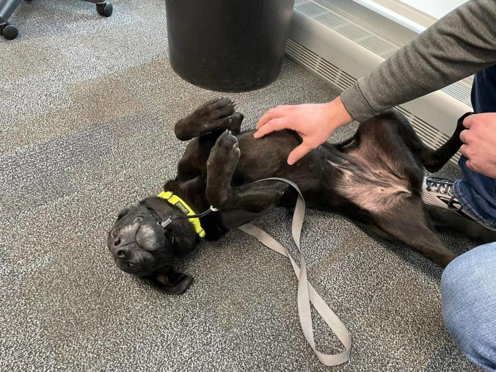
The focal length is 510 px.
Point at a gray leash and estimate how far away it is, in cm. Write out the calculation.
Location: (306, 285)
Edges: (262, 180), (337, 365)
Apparent size = sqrt((337 - 262)^2 + (365 - 180)^2) = 200 px
Real size: about 36.5 cm
Distance = focal length * real size / apparent size = 510 * 36.5 / 200 = 93.1 cm
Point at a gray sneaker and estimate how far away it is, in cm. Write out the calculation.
Location: (440, 193)
Edges: (423, 181), (461, 209)
Apparent size = sqrt((461 - 423)^2 + (209 - 181)^2) = 47 px
Real size: about 9.9 cm
Distance = focal length * real size / apparent size = 510 * 9.9 / 47 = 107.4 cm
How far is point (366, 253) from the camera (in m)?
1.026
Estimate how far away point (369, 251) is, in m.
1.031
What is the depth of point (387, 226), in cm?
100.7
